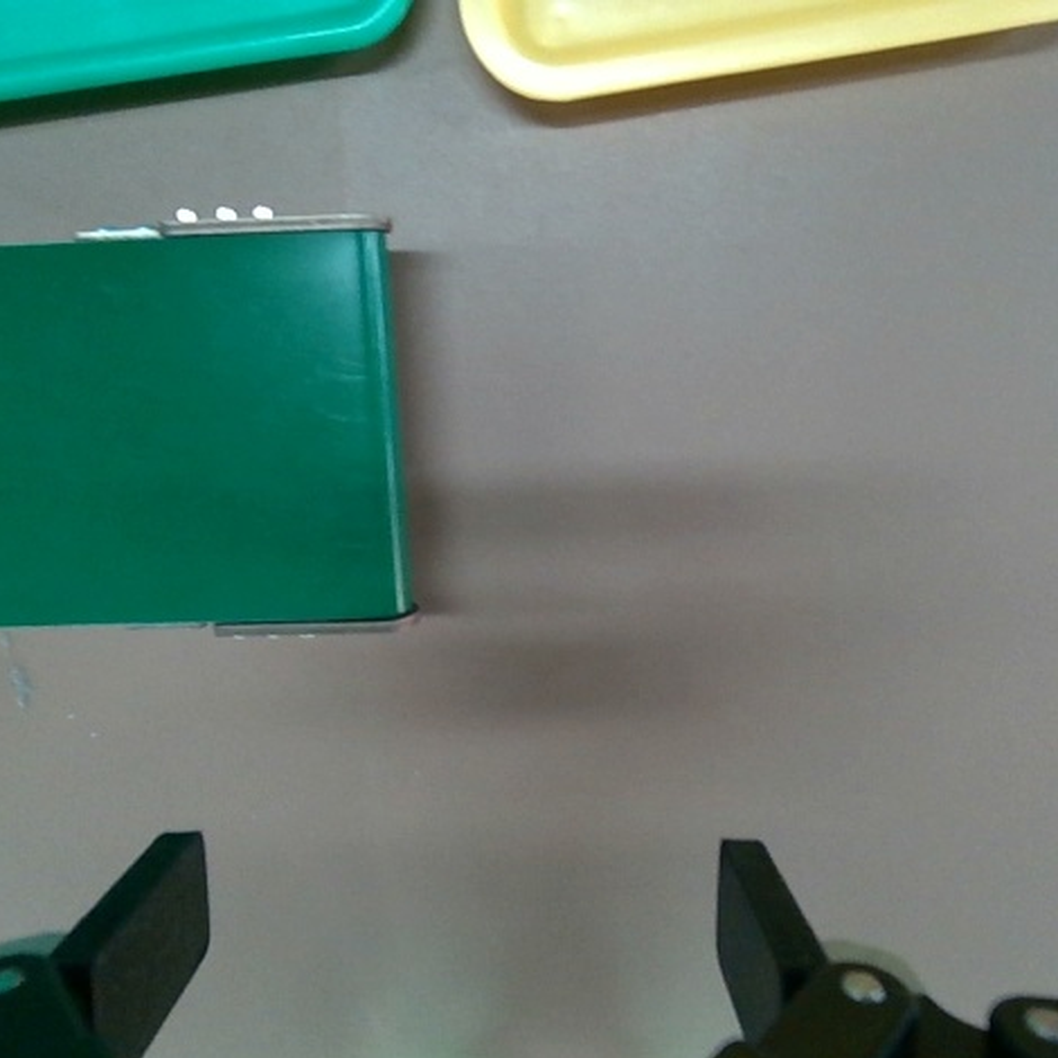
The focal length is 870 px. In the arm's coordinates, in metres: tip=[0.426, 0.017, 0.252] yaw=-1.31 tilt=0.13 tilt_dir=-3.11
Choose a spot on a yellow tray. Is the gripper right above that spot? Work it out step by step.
Yellow tray: pixel (559, 50)
Going straight down, the gripper lands at: (514, 538)
Offset right in the image ≈ 0.022 m
Offset up in the image ≈ 0.206 m
Image right, in the arm's axes = (cos(yaw), sin(yaw)) = (cos(-1.31), sin(-1.31)) = (0.258, -0.966)
Image up, in the arm's axes = (-sin(yaw), cos(yaw)) = (0.966, 0.258)
Move = offset right × image right + offset up × image up = 0.022 × (0.258, -0.966) + 0.206 × (0.966, 0.258) = (0.205, 0.032) m
New position = tip + move = (0.426, 0.017) + (0.205, 0.032) = (0.631, 0.049) m
Length of the move = √(0.205² + 0.032²) = 0.207 m
Lined up (within 0.02 m)? 0.207 ≥ 0.02, so no
